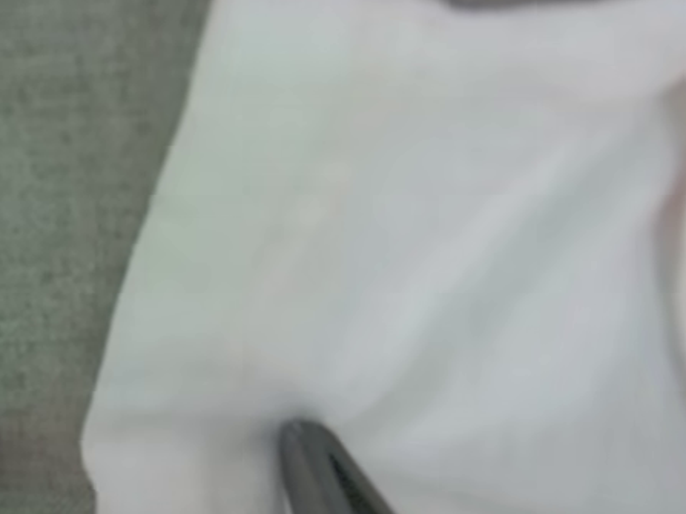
1. How far is the point at 284,100 from where the picture was taken?
A) 4.7 centimetres B) 8.5 centimetres
B)
2. the depth at the point at 324,491?
A) 8.6 centimetres B) 79.8 centimetres C) 38.0 centimetres D) 18.1 centimetres
A)
3. What's the camera's distance to the point at 34,465?
A) 14.3 centimetres B) 2.8 centimetres C) 8.3 centimetres D) 4.8 centimetres
C)
4. Calculate the distance from the point at 34,465 to the point at 46,8.
A) 5.1 centimetres B) 2.7 centimetres
A)
5. What's the length of the vector from the point at 324,491 to the point at 168,29?
A) 2.5 centimetres B) 5.3 centimetres
B)
6. distance camera the point at 46,8
A) 7.4 centimetres B) 3.4 centimetres
A)
7. Work out how far the point at 31,392 is from the camera's viewpoint.
A) 8.1 centimetres B) 5.4 centimetres C) 12.0 centimetres
A)
8. What is the distance between the camera and the point at 266,206?
A) 5.4 centimetres B) 14.5 centimetres C) 8.8 centimetres D) 3.3 centimetres
C)
